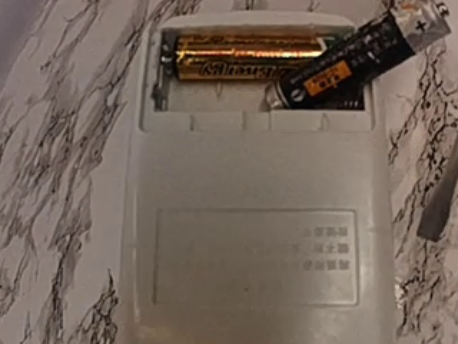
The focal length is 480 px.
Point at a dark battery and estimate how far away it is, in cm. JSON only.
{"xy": [384, 43], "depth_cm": 9.0}
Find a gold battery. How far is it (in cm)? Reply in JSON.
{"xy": [205, 58], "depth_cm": 10.5}
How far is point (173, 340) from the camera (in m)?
0.085
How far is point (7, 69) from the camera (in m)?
0.463
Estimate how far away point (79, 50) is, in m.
0.386
